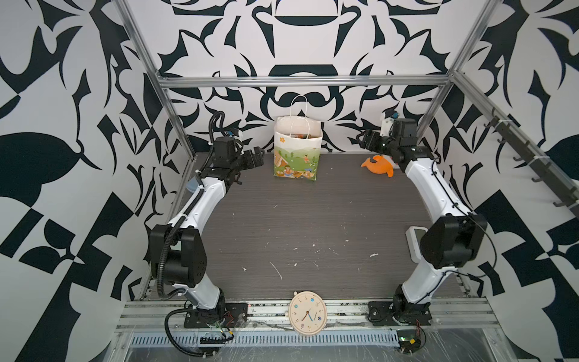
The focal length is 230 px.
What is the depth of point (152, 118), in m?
0.97
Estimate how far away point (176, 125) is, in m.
1.10
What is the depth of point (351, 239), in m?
0.93
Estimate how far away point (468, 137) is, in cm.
86.8
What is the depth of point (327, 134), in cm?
119.1
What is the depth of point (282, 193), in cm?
109.8
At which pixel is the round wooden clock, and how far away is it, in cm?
(307, 306), 75.0 cm
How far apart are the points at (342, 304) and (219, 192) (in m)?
0.57
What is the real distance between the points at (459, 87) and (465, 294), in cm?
76.4
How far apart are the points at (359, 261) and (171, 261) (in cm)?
66.7
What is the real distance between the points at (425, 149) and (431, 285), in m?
0.35
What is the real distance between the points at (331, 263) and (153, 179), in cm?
79.7
